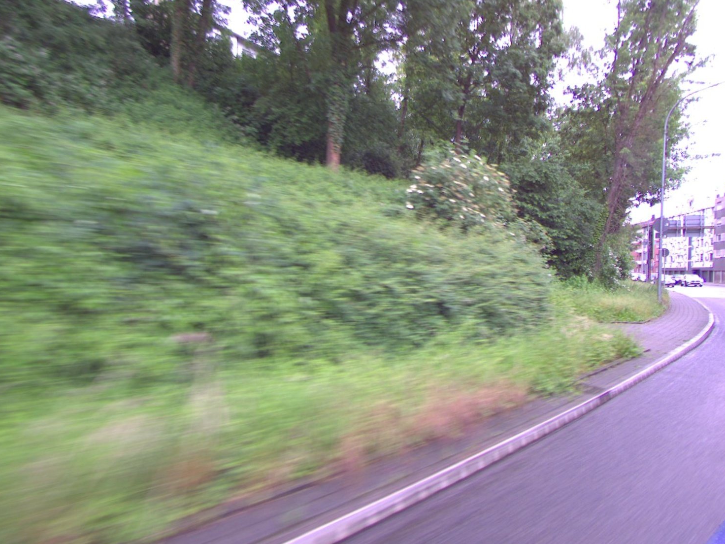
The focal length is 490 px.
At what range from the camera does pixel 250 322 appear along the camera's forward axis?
4833 millimetres

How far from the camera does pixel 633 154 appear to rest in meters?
24.5

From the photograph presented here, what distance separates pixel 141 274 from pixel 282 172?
27.6 feet

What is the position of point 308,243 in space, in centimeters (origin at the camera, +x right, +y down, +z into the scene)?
(-69, -34, 618)

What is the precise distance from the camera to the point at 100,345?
3.62 m

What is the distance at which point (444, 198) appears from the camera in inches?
539

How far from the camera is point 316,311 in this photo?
5226mm

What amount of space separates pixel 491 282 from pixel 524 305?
2.33 feet

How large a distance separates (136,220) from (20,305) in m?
1.09

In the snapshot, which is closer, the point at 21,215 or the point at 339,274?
the point at 21,215

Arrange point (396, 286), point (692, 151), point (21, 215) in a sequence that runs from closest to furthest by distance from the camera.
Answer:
1. point (21, 215)
2. point (396, 286)
3. point (692, 151)

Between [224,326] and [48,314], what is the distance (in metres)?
1.41

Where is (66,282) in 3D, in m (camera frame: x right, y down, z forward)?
(-2.28, 0.08, 3.73)

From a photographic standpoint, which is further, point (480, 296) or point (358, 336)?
point (480, 296)

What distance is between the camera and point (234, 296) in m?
4.74

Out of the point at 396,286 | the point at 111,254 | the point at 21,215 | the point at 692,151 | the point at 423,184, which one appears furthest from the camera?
the point at 692,151

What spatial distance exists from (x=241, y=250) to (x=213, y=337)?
0.90 metres

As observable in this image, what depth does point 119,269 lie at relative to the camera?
414 cm

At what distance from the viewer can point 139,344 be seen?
13.3 feet

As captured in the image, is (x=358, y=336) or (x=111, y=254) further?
(x=358, y=336)

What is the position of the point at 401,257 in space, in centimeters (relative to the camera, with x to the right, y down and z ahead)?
(51, -18, 651)

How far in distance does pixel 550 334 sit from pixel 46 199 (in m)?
6.42

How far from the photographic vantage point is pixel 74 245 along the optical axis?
394cm
